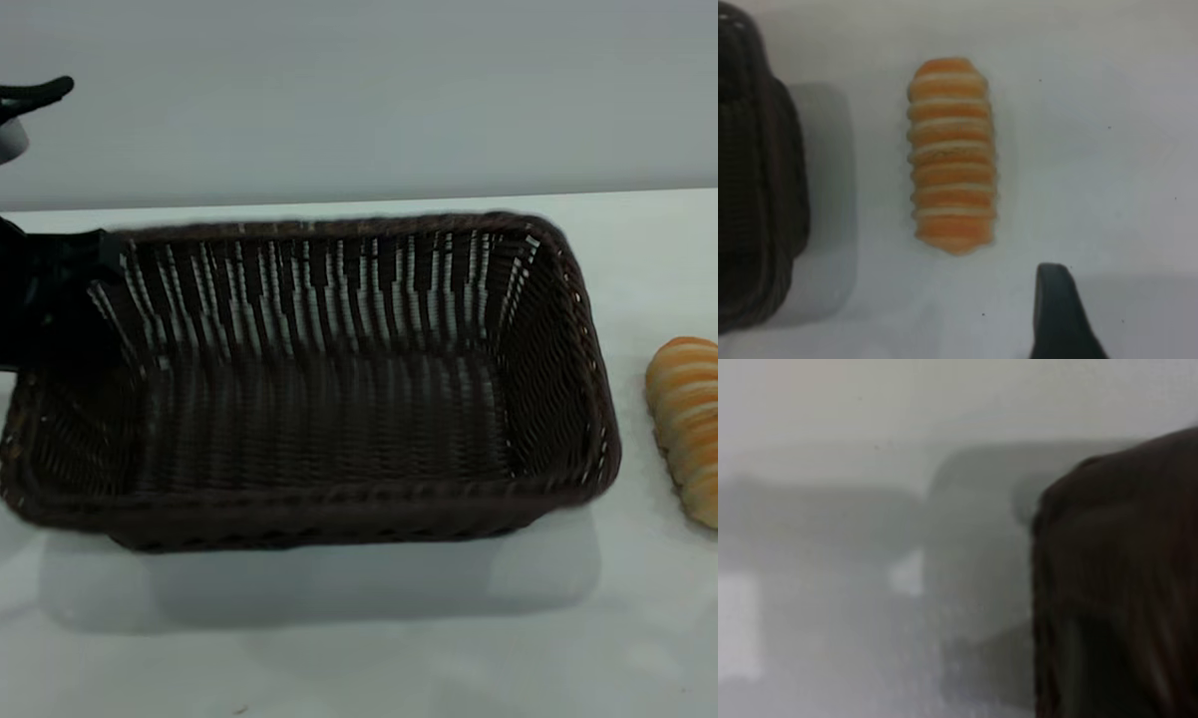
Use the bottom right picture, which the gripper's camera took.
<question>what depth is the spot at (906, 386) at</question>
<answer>18.0 centimetres.</answer>
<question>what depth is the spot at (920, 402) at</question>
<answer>18.1 centimetres.</answer>
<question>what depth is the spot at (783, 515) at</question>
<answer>16.3 centimetres.</answer>
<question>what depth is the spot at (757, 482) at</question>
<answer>16.0 centimetres.</answer>
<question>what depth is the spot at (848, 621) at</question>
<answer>17.0 centimetres.</answer>
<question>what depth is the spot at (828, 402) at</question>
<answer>16.9 centimetres.</answer>
